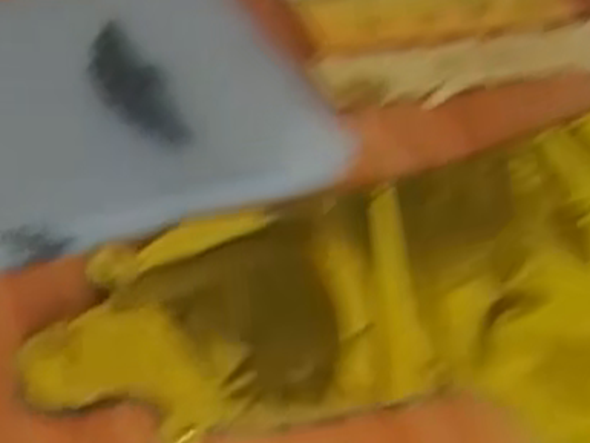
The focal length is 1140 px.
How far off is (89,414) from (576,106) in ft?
1.072

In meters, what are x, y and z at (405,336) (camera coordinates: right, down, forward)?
(0.053, 0.054, 0.547)

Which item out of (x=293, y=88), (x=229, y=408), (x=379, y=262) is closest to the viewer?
(x=229, y=408)

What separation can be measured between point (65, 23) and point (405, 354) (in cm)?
26.0

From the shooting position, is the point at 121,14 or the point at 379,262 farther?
the point at 121,14

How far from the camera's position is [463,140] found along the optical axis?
619mm

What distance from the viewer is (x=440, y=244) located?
55.8 centimetres

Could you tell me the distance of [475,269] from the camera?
0.560 m

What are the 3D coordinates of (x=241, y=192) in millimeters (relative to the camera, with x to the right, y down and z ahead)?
(-26, -14, 556)

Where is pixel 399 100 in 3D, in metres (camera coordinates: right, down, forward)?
(0.056, -0.065, 0.610)

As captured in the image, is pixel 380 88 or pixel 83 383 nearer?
pixel 83 383

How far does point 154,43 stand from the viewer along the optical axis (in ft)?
2.001

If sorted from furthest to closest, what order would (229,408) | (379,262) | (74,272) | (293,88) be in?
(293,88), (379,262), (74,272), (229,408)

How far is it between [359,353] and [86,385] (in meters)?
0.140

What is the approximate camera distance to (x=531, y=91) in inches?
24.57

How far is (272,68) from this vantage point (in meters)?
0.612

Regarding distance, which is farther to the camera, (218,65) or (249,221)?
(218,65)

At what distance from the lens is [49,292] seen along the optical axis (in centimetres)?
47.9

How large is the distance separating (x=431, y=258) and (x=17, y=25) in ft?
0.844

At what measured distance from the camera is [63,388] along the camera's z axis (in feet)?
1.435

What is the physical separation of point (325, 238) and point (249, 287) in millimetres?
42

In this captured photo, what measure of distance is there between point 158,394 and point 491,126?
0.272 meters

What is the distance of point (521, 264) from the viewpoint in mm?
552
